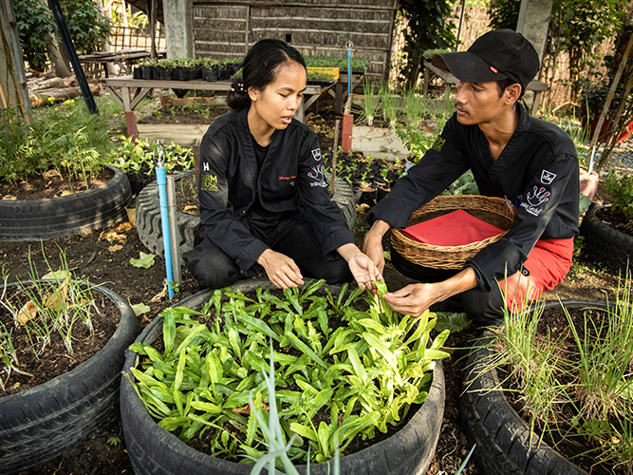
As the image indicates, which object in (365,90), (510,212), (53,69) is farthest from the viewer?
(53,69)

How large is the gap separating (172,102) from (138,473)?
581cm

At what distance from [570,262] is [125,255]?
2586 millimetres

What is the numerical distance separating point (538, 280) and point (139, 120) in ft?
16.2

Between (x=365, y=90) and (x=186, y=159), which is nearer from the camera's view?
(x=186, y=159)

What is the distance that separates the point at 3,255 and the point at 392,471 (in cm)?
278

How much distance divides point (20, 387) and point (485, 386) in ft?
5.16

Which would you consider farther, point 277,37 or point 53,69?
point 53,69

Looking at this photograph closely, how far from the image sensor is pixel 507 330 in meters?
1.48

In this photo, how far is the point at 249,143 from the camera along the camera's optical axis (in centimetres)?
211

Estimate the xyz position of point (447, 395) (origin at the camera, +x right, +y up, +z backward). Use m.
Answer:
(0.54, -0.65, -1.79)

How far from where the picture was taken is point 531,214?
5.85 ft

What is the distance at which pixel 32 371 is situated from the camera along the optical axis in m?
1.55

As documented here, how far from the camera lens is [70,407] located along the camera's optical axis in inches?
57.0

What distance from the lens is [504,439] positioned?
4.35 feet

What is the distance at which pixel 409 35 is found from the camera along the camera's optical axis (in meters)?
9.15

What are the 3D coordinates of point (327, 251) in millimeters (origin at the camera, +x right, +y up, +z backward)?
(54, -65, -2043)

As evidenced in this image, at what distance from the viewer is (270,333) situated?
1.64 metres

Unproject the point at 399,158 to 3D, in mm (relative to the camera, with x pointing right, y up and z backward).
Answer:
(856, 820, -4488)

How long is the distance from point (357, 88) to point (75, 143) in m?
6.63

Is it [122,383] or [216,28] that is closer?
[122,383]

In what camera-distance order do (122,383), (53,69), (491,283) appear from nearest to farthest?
(122,383), (491,283), (53,69)

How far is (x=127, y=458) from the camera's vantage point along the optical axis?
1.53 m
